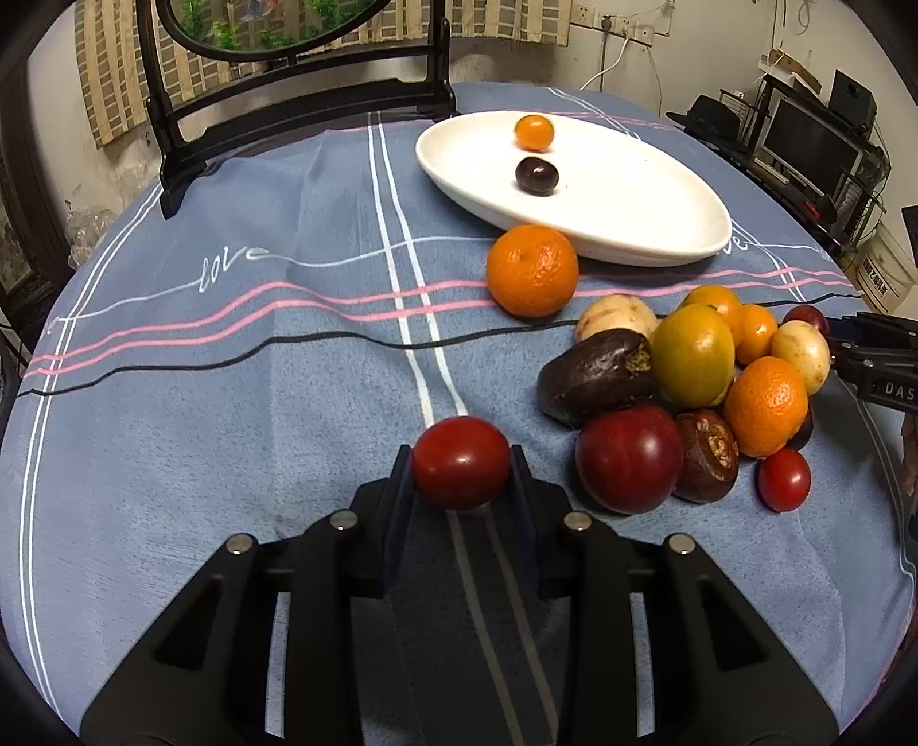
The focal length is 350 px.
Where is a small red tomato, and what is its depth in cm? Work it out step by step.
Location: (460, 459)
Edges: (412, 465), (510, 460)
Apparent span = √((510 - 412)² + (465 - 460)²) = 98 px
Actual span ≈ 3.0 cm
Depth = focal length × actual span / apparent span = 350 × 3.0 / 98 = 10.7 cm
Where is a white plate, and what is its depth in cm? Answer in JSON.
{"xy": [626, 203], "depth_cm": 23.9}
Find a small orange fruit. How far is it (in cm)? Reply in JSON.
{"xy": [533, 270], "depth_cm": 14.8}
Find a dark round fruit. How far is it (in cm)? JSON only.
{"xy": [537, 177], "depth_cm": 22.0}
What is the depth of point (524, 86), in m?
0.45
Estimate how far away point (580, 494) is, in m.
0.12
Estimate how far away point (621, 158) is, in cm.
28.4
